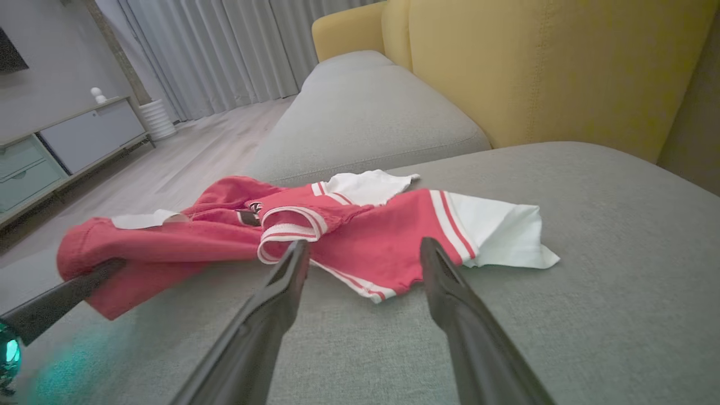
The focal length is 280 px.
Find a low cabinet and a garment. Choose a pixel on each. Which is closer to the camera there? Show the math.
Low cabinet: pixel (67, 140), depth ≈ 183.1 cm
Garment: pixel (365, 230), depth ≈ 24.9 cm
Comparison: 24.9 < 183.1
Closer: garment
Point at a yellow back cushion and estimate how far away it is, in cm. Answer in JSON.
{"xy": [535, 67], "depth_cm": 45.2}
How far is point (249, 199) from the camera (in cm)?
37.4
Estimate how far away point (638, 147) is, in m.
0.503
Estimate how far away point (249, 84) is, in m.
3.363
